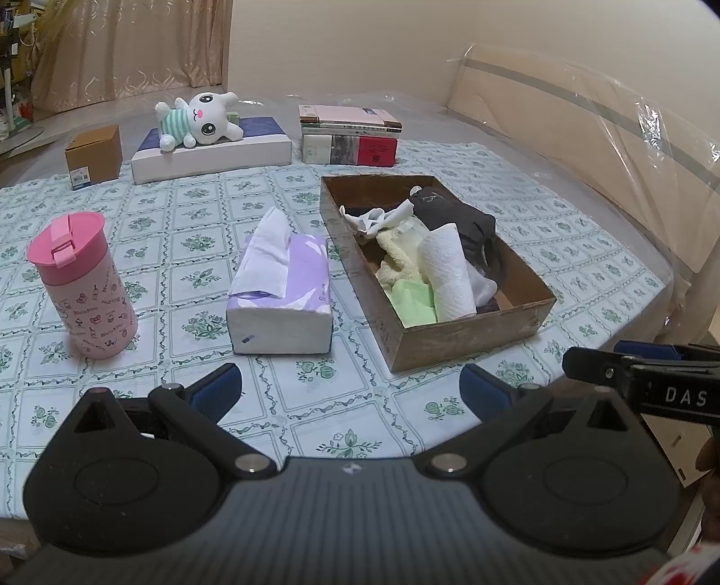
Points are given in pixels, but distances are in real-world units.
The point at (369, 117) and the point at (527, 188) sit about 50.0 cm from each other.
The point at (328, 34) and the point at (181, 279) sit about 143.7 cm from each other.
The point at (395, 196) and the point at (451, 10) sit about 157.1 cm from each other.
Looking at the point at (328, 34) and the point at (181, 279), the camera sits closer to the point at (181, 279).
The camera sees the point at (451, 10) at a depth of 129.9 cm.
Along the camera's viewing axis, the point at (369, 117) is 74.3 cm out.
Measured from the camera, the point at (395, 196) is 58.5 cm away.
In camera coordinates, the point at (340, 69) has a depth of 139.0 cm.
